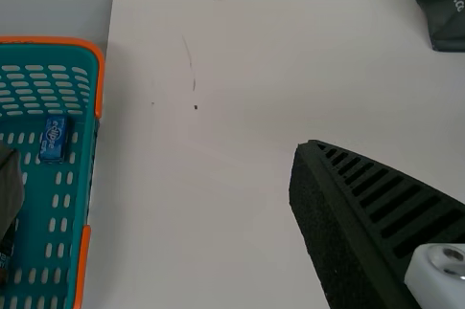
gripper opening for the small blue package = 0.04 meters
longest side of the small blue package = 0.08 meters
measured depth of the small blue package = 0.61 meters
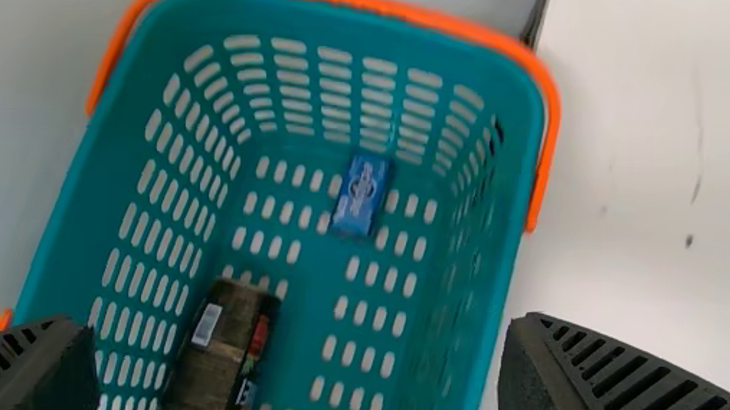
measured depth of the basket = 0.46 meters
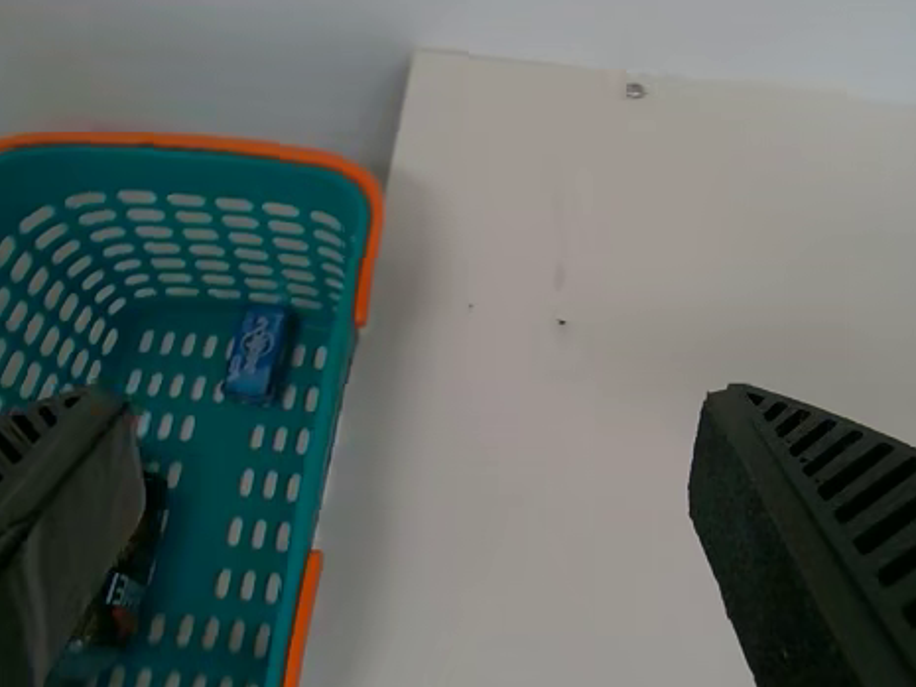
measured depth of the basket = 0.55 meters
